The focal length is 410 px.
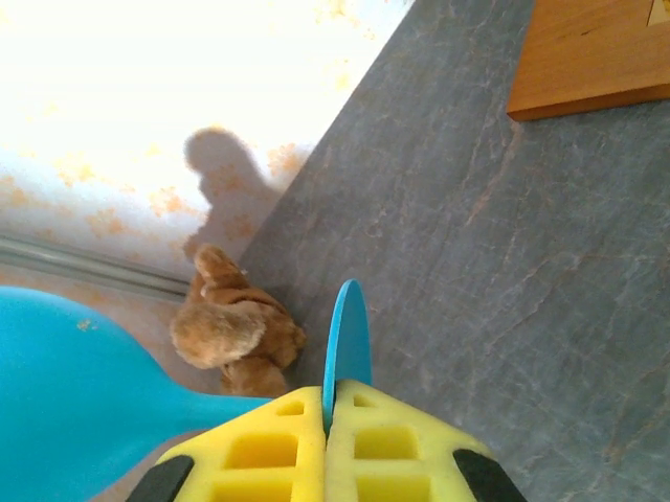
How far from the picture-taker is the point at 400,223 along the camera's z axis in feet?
1.46

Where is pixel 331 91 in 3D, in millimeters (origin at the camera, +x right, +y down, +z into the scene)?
(2, -231, 591)

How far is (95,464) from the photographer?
0.11 metres

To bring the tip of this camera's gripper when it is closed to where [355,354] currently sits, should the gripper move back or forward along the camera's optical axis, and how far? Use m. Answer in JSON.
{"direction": "forward", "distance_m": 0.031}

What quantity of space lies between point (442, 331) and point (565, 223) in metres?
0.13

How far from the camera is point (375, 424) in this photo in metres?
0.07

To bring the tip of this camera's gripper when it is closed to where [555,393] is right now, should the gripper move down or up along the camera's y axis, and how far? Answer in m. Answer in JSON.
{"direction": "down", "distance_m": 0.062}

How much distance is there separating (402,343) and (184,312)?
209mm

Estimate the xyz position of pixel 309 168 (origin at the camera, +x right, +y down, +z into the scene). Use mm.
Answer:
(-32, -128, 633)

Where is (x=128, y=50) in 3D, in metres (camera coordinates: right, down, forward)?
(-0.240, -0.240, 0.485)

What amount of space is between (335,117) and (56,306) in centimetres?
54.4

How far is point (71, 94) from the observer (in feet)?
1.63

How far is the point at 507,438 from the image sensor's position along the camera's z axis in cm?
29.6

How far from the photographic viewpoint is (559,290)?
297 mm

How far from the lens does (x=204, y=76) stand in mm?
530

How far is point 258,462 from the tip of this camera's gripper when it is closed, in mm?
26

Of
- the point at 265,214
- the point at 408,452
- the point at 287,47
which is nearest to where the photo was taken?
the point at 408,452

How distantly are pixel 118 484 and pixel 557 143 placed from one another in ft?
1.81

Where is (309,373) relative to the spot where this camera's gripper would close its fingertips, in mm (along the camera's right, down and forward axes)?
(-26, 111, 397)

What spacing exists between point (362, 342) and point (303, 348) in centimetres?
39.2

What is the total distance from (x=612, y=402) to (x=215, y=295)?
0.41m

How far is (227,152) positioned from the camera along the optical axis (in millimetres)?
604

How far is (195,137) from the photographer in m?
0.58

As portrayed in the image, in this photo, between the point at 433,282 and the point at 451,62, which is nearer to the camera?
the point at 433,282

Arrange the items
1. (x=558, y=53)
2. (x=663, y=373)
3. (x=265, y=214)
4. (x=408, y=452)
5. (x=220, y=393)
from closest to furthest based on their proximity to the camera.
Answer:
(x=408, y=452) < (x=663, y=373) < (x=558, y=53) < (x=220, y=393) < (x=265, y=214)

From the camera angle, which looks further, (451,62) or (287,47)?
(287,47)

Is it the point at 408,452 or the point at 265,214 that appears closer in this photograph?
the point at 408,452
